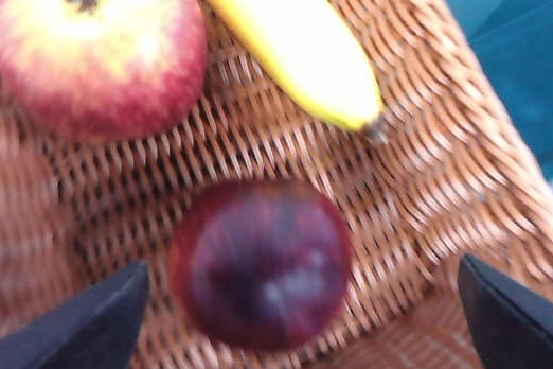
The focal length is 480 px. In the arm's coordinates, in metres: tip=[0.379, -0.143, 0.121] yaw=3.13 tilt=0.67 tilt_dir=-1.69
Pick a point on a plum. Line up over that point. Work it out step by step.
Plum: at (261, 262)
Where the gripper would land: (302, 276)
Offset right in the image ≈ -0.012 m
Offset up in the image ≈ 0.004 m
Image right, in the arm's axes = (cos(yaw), sin(yaw)) = (cos(3.13), sin(3.13)) = (-1.000, 0.012)
Image up, in the arm's axes = (-sin(yaw), cos(yaw)) = (-0.012, -1.000)
Move = offset right × image right + offset up × image up = -0.012 × (-1.000, 0.012) + 0.004 × (-0.012, -1.000) = (0.012, -0.004) m
Goal = tip + move = (0.379, -0.143) + (0.012, -0.004) = (0.391, -0.147) m
Distance to move = √(0.012² + (-0.004)²) = 0.013 m
Lined up before the move (within 0.02 m)? 0.013 < 0.02, so yes
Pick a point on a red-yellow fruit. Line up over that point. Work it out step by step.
Red-yellow fruit: at (97, 32)
Where the gripper would land: (302, 276)
Offset right in the image ≈ -0.064 m
Offset up in the image ≈ 0.071 m
Image right, in the arm's axes = (cos(yaw), sin(yaw)) = (cos(3.13), sin(3.13)) = (-1.000, 0.012)
Image up, in the arm's axes = (-sin(yaw), cos(yaw)) = (-0.012, -1.000)
Move = offset right × image right + offset up × image up = -0.064 × (-1.000, 0.012) + 0.071 × (-0.012, -1.000) = (0.063, -0.072) m
Goal = tip + move = (0.379, -0.143) + (0.063, -0.072) = (0.442, -0.215) m
Distance to move = √(0.063² + (-0.072)²) = 0.096 m
Lined up before the move (within 0.02 m)? 0.096 ≥ 0.02, so no
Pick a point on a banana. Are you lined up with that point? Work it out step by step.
Banana: at (267, 6)
Where the gripper would land: (302, 276)
Offset right in the image ≈ -0.012 m
Offset up in the image ≈ 0.103 m
Image right, in the arm's axes = (cos(yaw), sin(yaw)) = (cos(3.13), sin(3.13)) = (-1.000, 0.012)
Image up, in the arm's axes = (-sin(yaw), cos(yaw)) = (-0.012, -1.000)
Move = offset right × image right + offset up × image up = -0.012 × (-1.000, 0.012) + 0.103 × (-0.012, -1.000) = (0.011, -0.103) m
Goal = tip + move = (0.379, -0.143) + (0.011, -0.103) = (0.390, -0.246) m
Distance to move = √(0.011² + (-0.103)²) = 0.104 m
Lined up (within 0.02 m)? 0.104 ≥ 0.02, so no
